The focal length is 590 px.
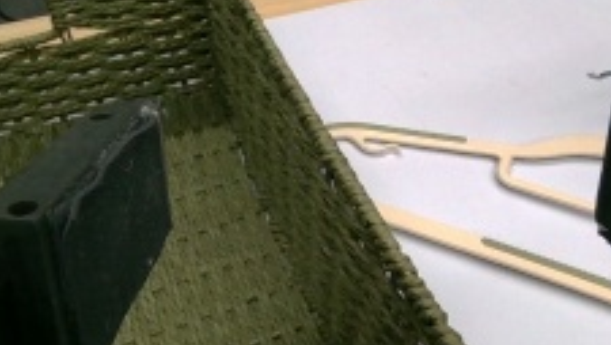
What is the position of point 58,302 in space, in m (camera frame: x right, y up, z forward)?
(-0.029, -0.016, 0.074)

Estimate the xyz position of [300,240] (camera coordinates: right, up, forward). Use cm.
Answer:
(-0.2, -3.2, 28.1)

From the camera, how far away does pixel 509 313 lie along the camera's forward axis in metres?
0.30

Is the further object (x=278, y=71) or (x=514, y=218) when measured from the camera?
(x=514, y=218)

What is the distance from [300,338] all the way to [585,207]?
0.605 ft

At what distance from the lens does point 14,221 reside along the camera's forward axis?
2.73 inches

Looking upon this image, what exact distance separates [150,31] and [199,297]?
0.16 m

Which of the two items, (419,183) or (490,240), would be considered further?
(419,183)

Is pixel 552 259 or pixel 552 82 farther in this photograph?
pixel 552 82

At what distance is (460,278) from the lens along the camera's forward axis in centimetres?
30.9

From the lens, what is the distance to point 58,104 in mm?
369

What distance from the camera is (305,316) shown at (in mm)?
292

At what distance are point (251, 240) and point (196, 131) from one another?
0.303 feet

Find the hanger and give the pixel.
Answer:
(506, 169)

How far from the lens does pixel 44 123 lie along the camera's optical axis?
0.37m

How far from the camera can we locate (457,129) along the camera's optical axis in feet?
1.26

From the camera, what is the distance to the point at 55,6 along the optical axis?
32.3 cm

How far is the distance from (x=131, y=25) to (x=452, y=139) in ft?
0.69
